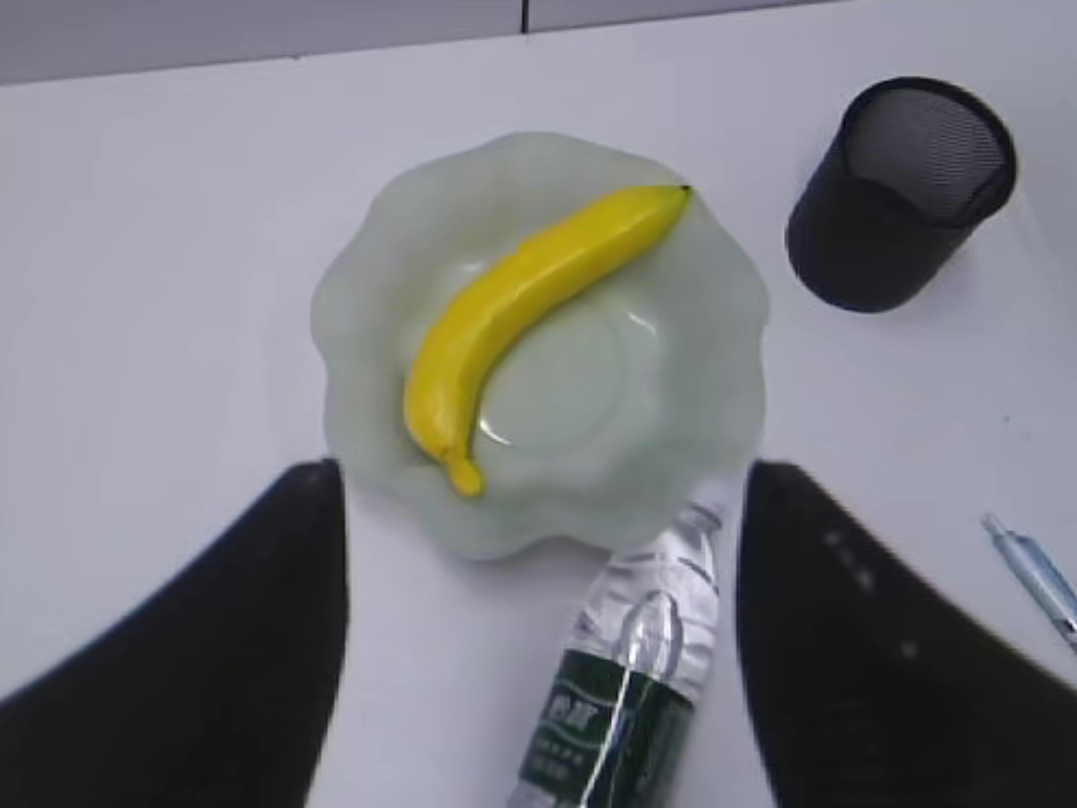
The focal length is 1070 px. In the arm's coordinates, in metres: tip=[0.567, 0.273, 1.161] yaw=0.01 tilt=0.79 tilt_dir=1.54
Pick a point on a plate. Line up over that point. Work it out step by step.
Plate: at (540, 343)
Where the gripper would land: (481, 694)
Gap right in the picture ≈ 0.026 m
Gap up in the picture ≈ 0.167 m
Picture right, in the arm's axes = (cos(yaw), sin(yaw)) = (cos(0.01), sin(0.01)) = (1.000, 0.010)
Picture up, in the arm's axes = (-sin(yaw), cos(yaw)) = (-0.010, 1.000)
Move = gap right × picture right + gap up × picture up = 0.026 × (1.000, 0.010) + 0.167 × (-0.010, 1.000) = (0.024, 0.167) m
Target = tip + move = (0.567, 0.273) + (0.024, 0.167) = (0.591, 0.440) m
Distance to move = √(0.024² + 0.167²) = 0.169 m
Lined up to begin with (within 0.02 m)? 0.169 ≥ 0.02, so no
